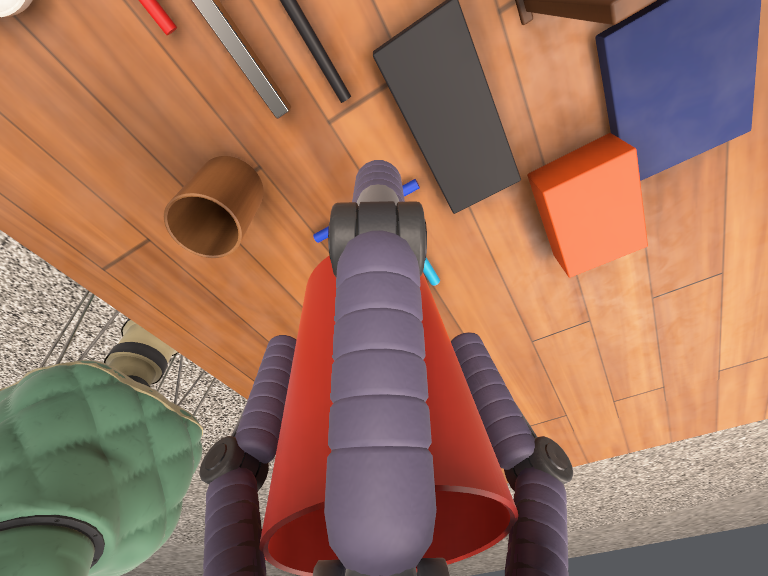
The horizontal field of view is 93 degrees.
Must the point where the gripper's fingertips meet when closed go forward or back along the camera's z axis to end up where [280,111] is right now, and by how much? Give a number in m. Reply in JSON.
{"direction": "forward", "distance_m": 0.215}

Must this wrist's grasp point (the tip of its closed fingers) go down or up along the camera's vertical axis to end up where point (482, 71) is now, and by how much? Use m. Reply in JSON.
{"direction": "up", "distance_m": 0.203}

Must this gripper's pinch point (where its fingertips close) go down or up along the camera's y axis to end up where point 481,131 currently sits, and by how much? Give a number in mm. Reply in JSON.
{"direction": "up", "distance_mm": 163}

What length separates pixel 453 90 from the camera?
33.5 centimetres

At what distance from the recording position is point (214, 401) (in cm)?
207.0

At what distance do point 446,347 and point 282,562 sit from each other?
0.248 ft

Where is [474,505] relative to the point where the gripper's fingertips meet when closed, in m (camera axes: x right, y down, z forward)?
(0.029, 0.059, -0.019)

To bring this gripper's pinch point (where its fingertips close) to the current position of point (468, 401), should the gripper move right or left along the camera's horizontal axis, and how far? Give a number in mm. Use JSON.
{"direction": "right", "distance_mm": 25}

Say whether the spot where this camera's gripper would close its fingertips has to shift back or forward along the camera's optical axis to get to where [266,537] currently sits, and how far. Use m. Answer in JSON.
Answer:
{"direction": "back", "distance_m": 0.050}

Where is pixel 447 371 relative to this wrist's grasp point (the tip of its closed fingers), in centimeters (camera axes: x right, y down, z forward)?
(2.0, 1.6, -2.6)

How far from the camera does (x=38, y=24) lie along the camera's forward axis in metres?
0.313

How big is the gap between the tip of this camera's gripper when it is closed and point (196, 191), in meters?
0.263

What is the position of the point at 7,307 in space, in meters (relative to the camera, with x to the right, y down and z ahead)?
(-1.638, 0.085, 1.583)

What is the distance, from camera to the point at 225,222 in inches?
15.89

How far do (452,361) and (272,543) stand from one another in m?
0.069

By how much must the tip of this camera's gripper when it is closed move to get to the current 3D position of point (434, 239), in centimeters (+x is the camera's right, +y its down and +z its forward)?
(6.5, -7.0, 33.0)

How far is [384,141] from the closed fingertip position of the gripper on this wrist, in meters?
0.299

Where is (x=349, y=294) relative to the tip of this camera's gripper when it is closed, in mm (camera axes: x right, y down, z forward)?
(-4, -8, -79)

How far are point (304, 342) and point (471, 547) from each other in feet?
0.265

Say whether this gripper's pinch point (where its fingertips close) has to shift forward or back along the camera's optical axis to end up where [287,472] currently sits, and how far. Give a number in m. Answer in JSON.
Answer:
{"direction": "back", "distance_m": 0.046}
